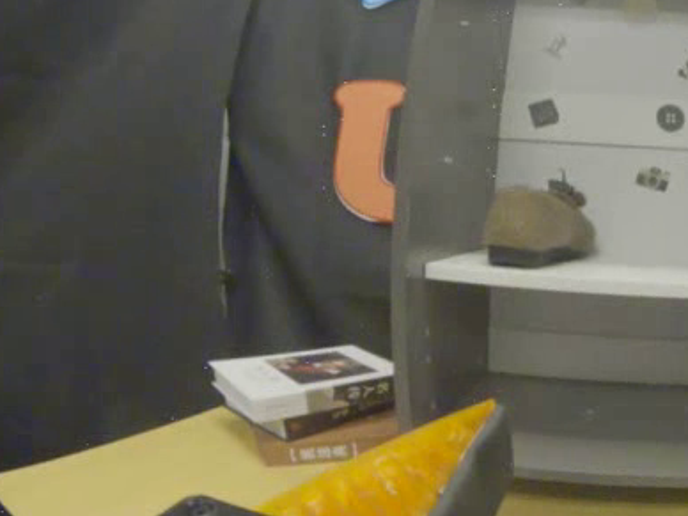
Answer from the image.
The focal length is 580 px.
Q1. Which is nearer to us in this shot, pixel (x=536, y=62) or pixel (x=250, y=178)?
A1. pixel (x=536, y=62)

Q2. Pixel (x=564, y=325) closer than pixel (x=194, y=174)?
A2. yes

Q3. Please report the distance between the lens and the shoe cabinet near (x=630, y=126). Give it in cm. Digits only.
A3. 66.5

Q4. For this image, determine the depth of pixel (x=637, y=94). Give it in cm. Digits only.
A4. 65.7

